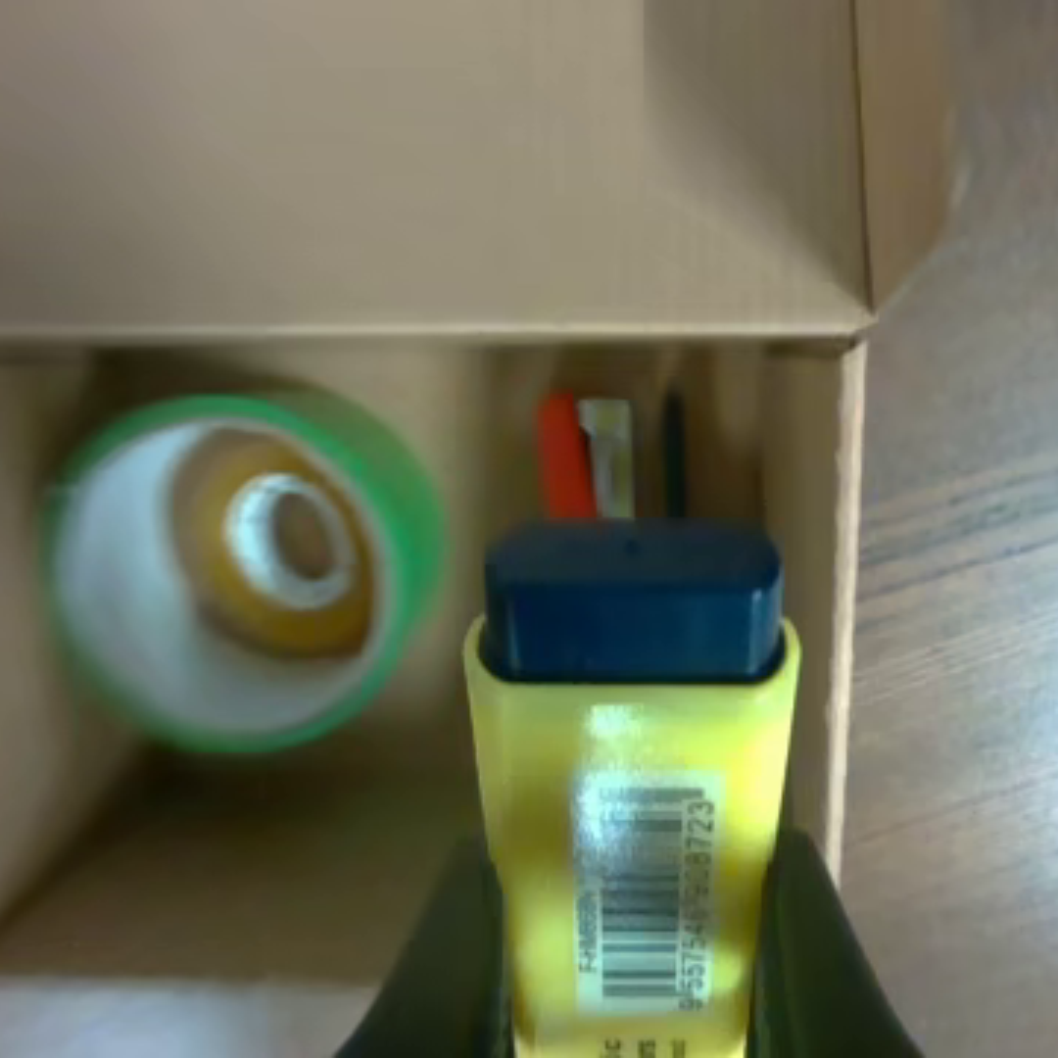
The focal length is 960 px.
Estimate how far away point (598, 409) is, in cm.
26.5
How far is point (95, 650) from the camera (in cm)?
24.3
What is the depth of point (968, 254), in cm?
26.8
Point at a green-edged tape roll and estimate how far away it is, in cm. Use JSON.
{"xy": [221, 695], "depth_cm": 25.8}
